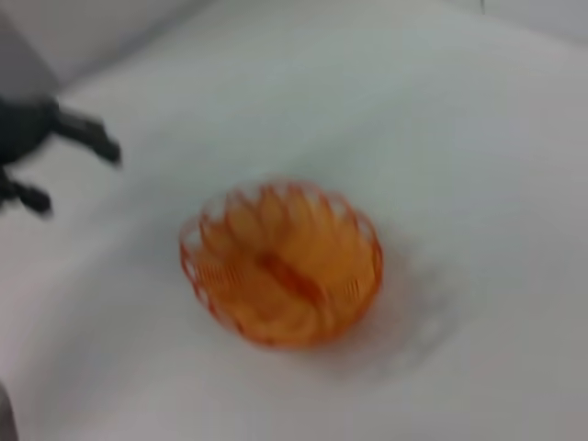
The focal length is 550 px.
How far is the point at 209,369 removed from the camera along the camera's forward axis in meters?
0.401

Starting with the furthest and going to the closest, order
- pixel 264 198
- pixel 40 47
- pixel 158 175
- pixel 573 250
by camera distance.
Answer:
pixel 40 47 > pixel 158 175 > pixel 264 198 > pixel 573 250

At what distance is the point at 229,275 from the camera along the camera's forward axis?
433mm

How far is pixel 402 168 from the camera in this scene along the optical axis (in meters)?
0.465

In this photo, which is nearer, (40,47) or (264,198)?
(264,198)

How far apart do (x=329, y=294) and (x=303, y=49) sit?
35.9 centimetres

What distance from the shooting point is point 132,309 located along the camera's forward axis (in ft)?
1.538

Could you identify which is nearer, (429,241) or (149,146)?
(429,241)

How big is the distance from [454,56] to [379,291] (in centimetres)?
27.2

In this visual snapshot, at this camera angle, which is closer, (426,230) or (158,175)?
(426,230)

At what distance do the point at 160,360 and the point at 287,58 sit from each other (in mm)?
384

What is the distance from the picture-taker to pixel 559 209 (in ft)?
1.265

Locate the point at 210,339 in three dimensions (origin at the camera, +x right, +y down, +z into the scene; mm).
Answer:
(-67, 88, 419)

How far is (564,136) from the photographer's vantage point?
426 mm

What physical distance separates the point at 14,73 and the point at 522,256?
81.5cm

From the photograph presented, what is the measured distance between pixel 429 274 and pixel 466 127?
0.150m

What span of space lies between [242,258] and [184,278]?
0.204 ft

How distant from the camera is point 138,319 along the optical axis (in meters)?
0.459

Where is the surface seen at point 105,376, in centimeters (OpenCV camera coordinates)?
(-15.0, 11.9, 43.2)

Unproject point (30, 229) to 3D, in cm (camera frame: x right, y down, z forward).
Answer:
(-29.0, 0.8, 60.4)

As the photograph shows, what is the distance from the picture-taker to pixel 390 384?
0.346 metres

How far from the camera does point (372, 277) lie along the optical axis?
0.373 m

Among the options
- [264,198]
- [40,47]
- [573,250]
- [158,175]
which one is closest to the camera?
[573,250]
